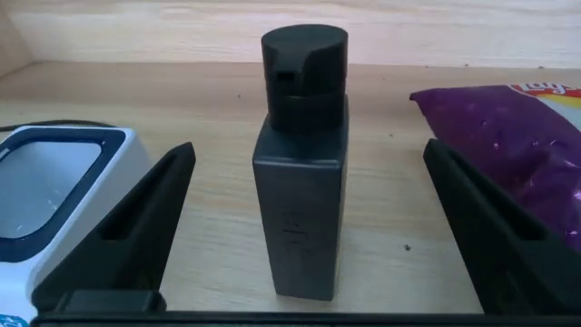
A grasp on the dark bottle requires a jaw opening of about 3.2 cm.
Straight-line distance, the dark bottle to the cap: 3.5 cm.
